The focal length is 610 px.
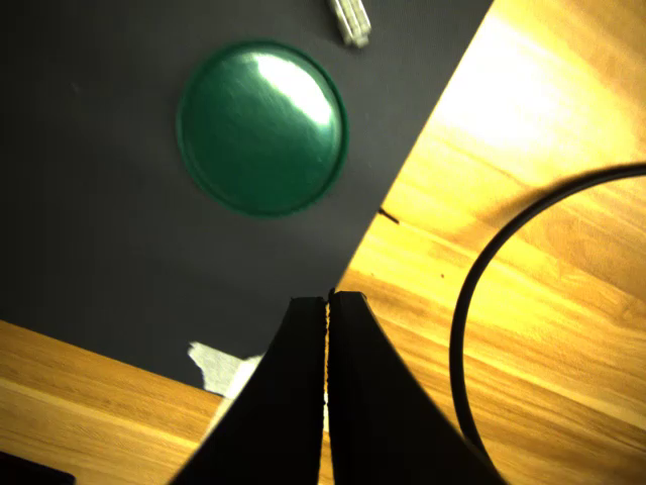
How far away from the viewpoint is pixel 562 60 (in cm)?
28.7

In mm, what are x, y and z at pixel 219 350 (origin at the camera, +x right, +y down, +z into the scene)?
(-54, 56, 319)

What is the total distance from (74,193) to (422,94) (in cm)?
17.3

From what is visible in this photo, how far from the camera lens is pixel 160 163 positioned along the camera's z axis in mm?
293

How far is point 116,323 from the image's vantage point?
0.312 meters

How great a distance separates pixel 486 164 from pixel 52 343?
0.769 feet

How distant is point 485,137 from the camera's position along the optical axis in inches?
11.63

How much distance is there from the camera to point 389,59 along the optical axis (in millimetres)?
288

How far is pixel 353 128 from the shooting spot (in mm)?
293

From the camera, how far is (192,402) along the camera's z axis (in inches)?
12.85

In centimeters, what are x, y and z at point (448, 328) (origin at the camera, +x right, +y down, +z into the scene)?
(6.6, 4.5, 32.1)

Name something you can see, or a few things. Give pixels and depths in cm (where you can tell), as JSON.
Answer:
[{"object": "lid", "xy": [261, 127], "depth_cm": 28.7}, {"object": "black cable", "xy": [474, 273]}, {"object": "terminal", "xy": [350, 19], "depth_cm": 26.7}]

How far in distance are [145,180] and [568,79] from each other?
0.205m

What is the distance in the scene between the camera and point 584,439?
13.72 inches

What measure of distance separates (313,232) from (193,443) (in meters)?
0.133
